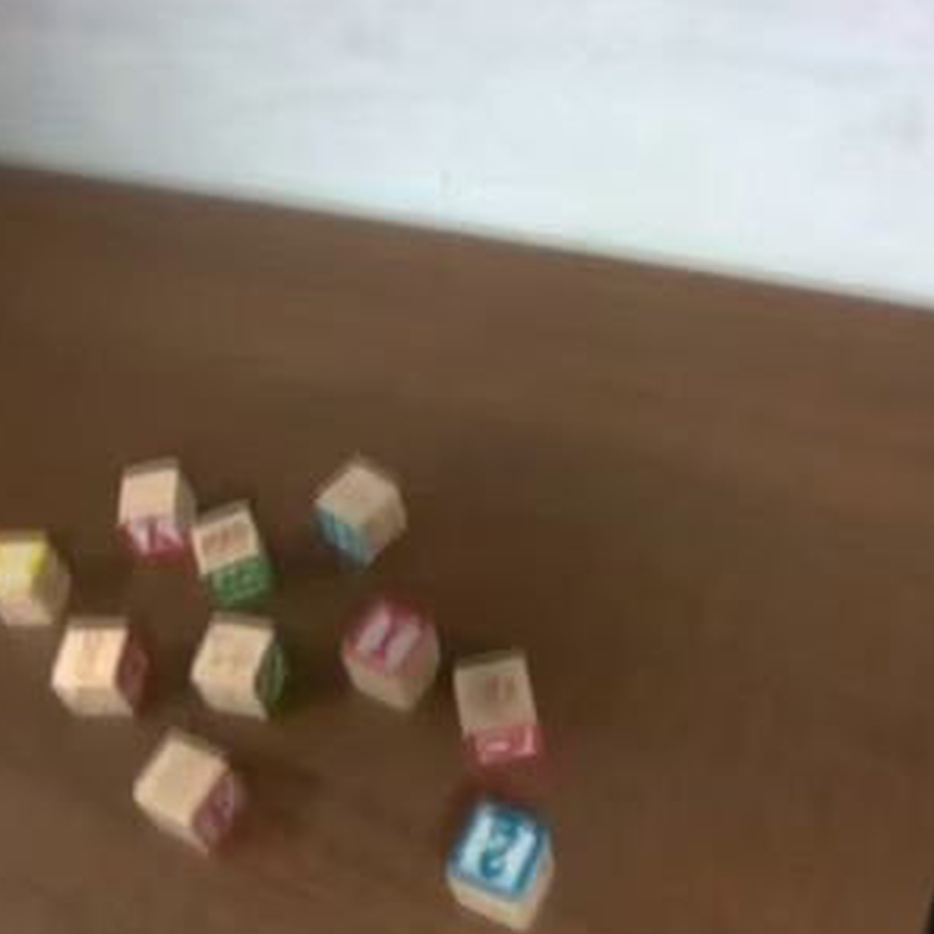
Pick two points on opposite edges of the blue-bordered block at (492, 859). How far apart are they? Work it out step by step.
Actual size ~ 3.4 cm
Endpoints: (459, 846), (547, 882)
Size in pixels = sqrt((547 - 459)**2 + (882 - 846)**2) = 95 px
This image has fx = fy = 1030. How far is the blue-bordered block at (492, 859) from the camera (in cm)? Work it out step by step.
Depth = focal length * actual size / size in pixels = 1030 * 3.4 / 95 = 36.9 cm
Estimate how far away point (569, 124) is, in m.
0.58
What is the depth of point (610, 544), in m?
0.49
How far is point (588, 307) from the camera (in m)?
0.61
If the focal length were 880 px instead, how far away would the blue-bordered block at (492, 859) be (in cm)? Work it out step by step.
Depth = focal length * actual size / size in pixels = 880 * 3.4 / 95 = 31.5 cm
